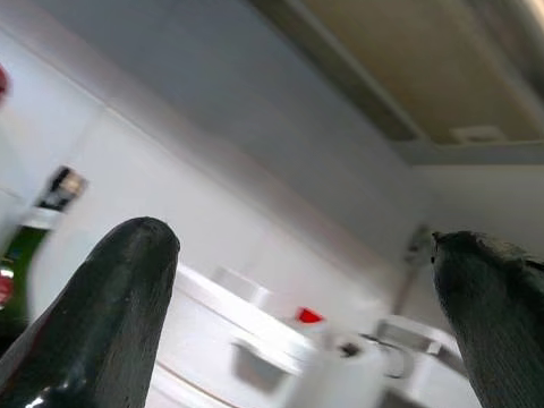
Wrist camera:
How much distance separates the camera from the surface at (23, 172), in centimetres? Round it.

51cm

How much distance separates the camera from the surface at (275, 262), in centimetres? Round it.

71cm

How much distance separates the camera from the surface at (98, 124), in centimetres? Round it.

55cm

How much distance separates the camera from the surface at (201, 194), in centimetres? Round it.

63cm

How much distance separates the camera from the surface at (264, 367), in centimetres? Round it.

38cm

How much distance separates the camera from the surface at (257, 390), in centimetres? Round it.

38cm

